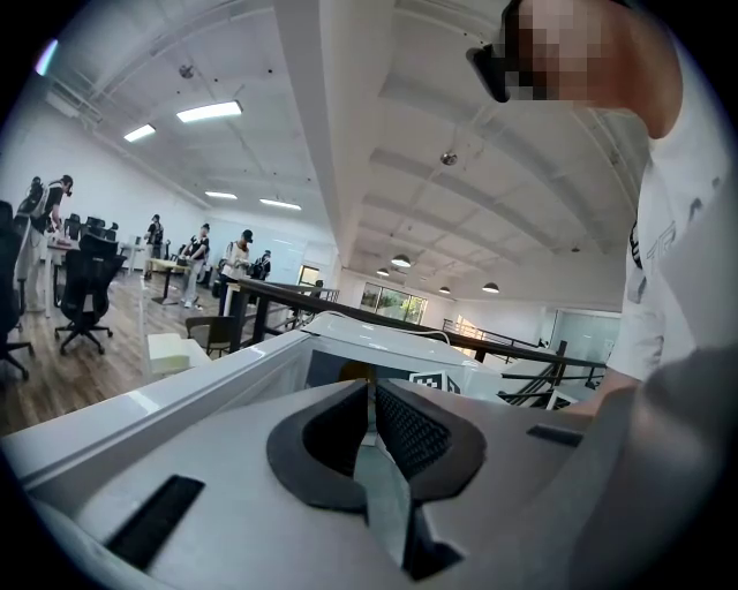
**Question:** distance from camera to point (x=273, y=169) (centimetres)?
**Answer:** I'd estimate 363.8 centimetres.

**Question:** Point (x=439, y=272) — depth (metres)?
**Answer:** Its depth is about 6.283 metres.

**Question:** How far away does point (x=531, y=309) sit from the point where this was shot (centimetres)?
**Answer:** Roughly 417.4 centimetres from the viewpoint.

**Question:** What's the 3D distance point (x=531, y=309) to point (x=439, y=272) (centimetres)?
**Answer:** Estimated: 334.9 centimetres.

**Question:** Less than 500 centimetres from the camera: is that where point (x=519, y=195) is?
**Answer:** Yes.

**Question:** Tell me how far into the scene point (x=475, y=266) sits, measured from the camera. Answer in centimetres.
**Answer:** Maybe 554.0 centimetres.

